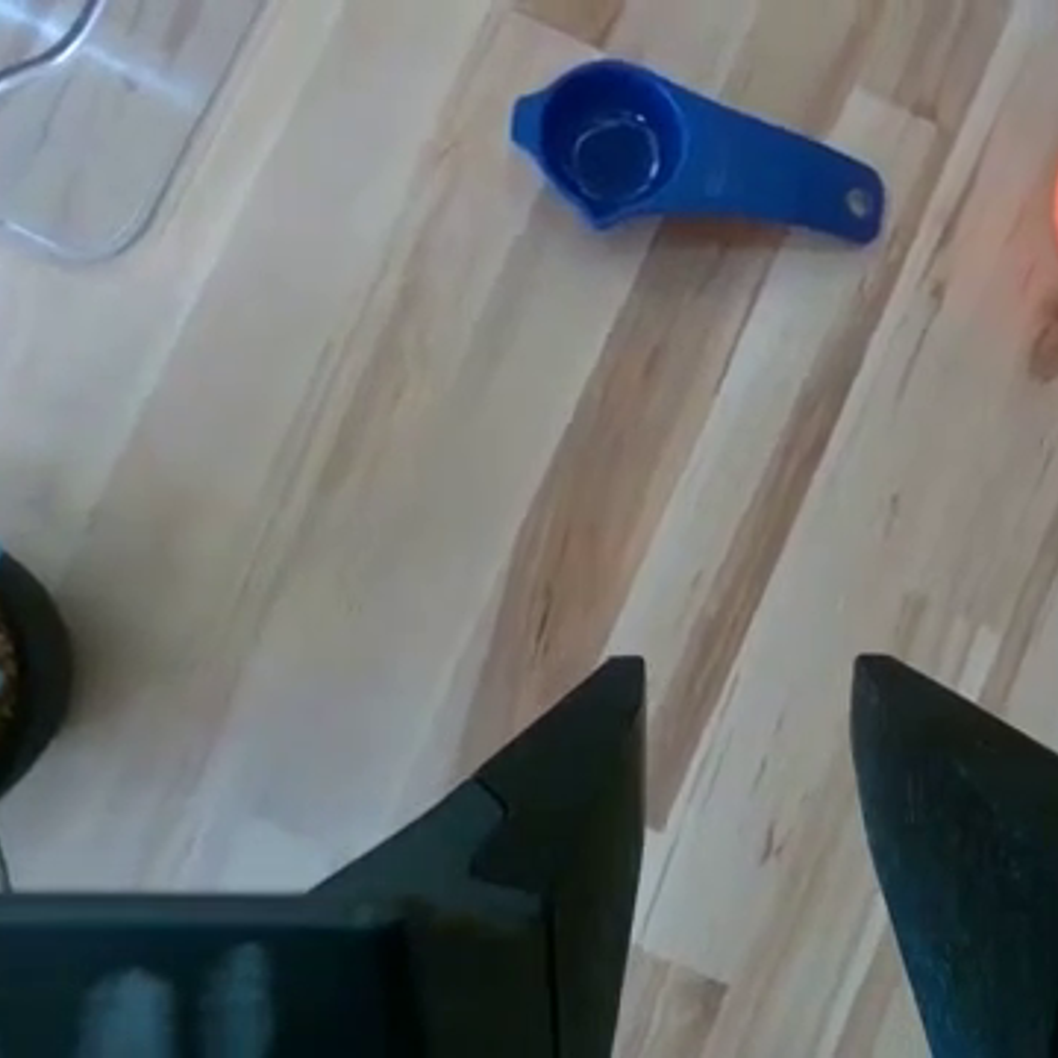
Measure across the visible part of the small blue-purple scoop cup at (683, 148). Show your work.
Physical size ≈ 12.6 cm
Endpoints: (508, 137), (860, 160)
Size in the image = √((860 - 508)² + (160 - 137)²) = 353 px
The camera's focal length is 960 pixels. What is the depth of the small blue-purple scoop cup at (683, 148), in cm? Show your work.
Depth = focal length · physical size / size in the image = 960 · 12.6 / 353 = 34.3 cm
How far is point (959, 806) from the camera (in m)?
0.08
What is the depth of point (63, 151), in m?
0.33
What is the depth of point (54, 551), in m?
0.32
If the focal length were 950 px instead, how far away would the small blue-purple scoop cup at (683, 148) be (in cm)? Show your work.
Depth = focal length · physical size / size in the image = 950 · 12.6 / 353 = 33.9 cm
